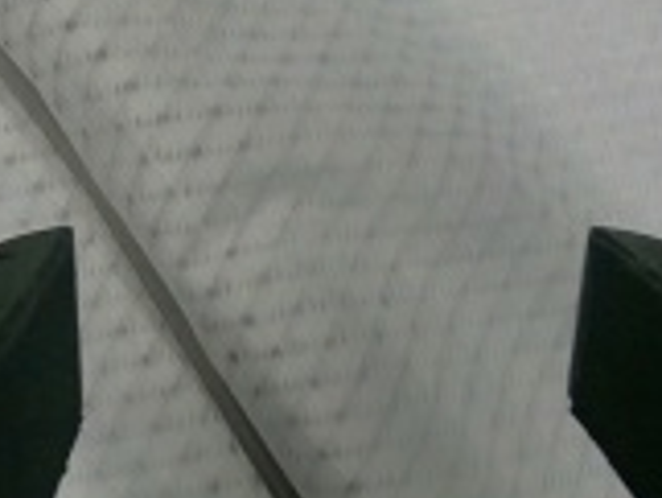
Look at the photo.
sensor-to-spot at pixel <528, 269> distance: 170 millimeters
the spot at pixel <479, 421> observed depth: 160 millimeters
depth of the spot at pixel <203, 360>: 156 millimeters
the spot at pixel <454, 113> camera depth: 174 millimeters
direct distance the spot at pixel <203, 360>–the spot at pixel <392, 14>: 77 millimeters
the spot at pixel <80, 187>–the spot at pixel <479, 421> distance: 83 millimeters
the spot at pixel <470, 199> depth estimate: 170 millimeters
